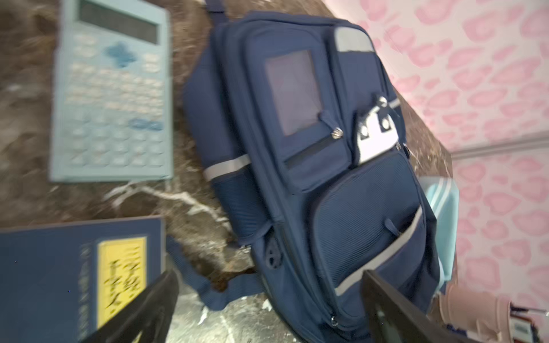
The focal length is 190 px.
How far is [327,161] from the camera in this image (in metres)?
0.241

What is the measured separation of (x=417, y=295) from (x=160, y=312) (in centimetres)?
35.6

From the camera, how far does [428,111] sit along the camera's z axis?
23.75 inches

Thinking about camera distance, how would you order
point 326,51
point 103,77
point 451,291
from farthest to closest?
point 451,291
point 326,51
point 103,77

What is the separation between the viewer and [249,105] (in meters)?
0.192

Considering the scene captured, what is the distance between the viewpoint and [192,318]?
18.9 cm

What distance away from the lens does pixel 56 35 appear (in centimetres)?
16.2

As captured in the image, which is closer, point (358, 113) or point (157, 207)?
point (157, 207)

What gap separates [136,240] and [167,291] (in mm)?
91

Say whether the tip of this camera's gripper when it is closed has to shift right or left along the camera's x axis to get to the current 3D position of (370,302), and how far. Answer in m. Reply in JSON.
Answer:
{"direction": "right", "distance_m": 0.047}

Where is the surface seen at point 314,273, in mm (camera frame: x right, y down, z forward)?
(53, 108, 216)

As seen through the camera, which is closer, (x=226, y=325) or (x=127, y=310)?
(x=127, y=310)

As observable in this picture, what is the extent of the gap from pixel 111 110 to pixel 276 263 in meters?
0.200

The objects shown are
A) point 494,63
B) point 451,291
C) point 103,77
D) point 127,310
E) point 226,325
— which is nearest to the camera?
point 127,310

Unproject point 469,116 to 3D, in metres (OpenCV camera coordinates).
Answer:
(0.619, -0.157, 0.586)

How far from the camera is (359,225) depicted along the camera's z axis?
255 mm

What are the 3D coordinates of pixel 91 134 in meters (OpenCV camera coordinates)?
(-0.141, -0.027, 0.153)

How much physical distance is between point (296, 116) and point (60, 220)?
0.758 feet

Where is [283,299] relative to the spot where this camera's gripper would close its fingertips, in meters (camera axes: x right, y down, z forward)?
(0.018, 0.076, 0.108)

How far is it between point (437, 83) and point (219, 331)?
70.9cm

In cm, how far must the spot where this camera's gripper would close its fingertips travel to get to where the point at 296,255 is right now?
12.8

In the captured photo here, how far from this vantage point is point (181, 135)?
0.207 metres

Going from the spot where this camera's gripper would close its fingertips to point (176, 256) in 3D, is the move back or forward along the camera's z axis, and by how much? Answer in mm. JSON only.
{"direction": "forward", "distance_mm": 89}

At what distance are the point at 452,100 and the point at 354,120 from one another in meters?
0.511

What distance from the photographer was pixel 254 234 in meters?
0.184

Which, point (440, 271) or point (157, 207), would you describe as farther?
point (440, 271)

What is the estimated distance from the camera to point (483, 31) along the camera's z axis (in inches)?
15.71
